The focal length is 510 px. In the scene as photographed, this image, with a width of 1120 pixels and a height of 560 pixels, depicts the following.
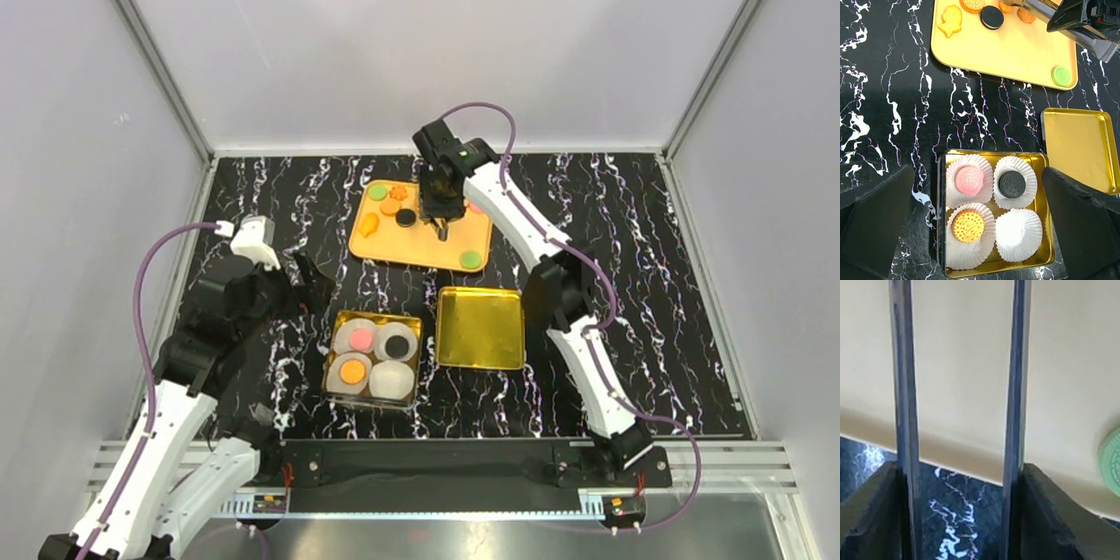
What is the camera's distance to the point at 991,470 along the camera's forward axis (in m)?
0.253

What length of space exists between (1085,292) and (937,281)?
6.5cm

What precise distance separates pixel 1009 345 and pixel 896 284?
0.058 m

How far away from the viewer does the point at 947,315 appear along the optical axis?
9.04 inches

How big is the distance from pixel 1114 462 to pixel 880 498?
0.155 metres

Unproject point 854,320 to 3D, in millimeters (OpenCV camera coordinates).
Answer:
(-59, -47, 236)

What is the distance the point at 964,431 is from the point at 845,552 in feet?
0.559

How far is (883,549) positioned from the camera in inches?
4.11

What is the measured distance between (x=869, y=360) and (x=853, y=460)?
0.059 metres

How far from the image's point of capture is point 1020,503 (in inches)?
5.20

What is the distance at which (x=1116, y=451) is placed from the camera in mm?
240

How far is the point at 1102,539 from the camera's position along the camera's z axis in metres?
0.091

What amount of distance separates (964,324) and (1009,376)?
3.2cm

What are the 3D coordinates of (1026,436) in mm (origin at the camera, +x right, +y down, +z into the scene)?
(23, 8, 249)

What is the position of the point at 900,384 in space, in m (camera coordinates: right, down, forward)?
(-0.039, -0.017, 0.242)

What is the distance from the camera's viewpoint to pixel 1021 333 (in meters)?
0.228

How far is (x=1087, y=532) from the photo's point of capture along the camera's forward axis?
94 mm

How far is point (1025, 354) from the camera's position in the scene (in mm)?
231
